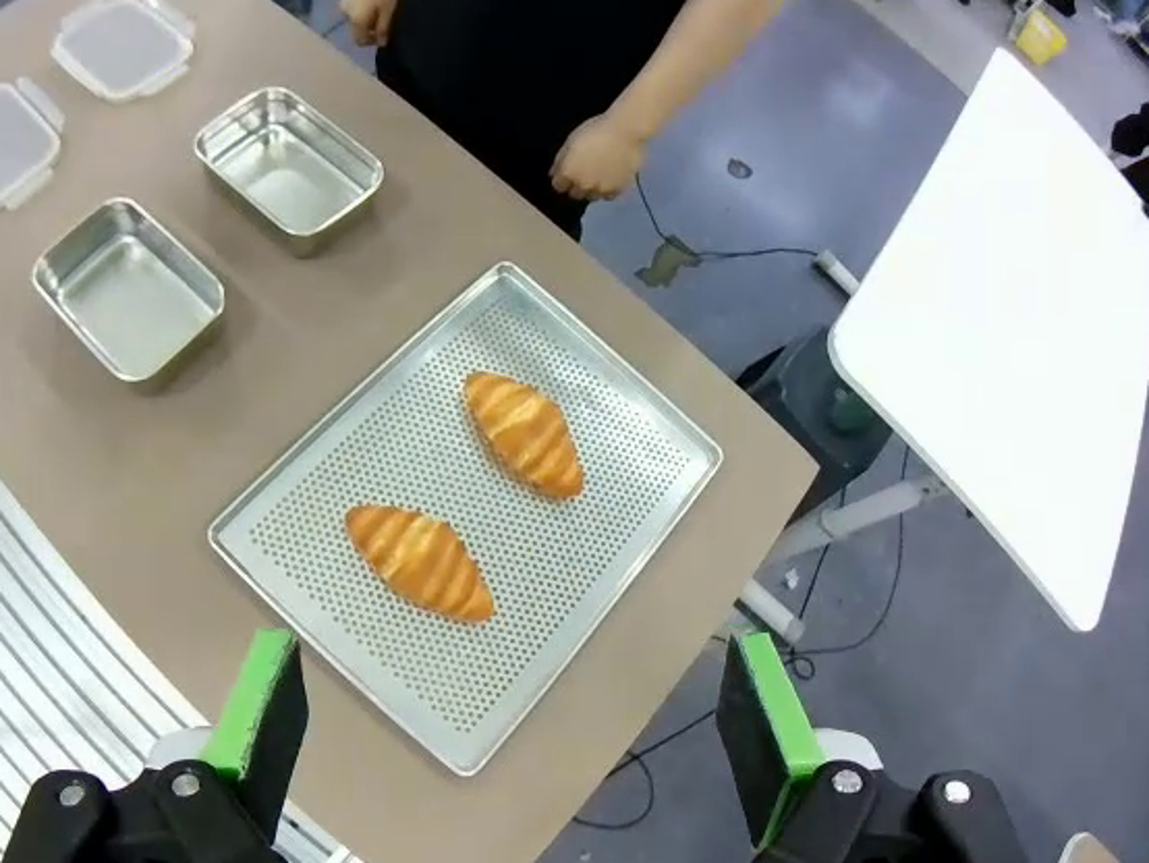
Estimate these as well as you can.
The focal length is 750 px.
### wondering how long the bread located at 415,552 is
12.7 cm

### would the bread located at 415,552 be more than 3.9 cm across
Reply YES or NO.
YES

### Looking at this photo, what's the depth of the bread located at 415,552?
60.2 cm

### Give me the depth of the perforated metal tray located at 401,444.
68.1 cm

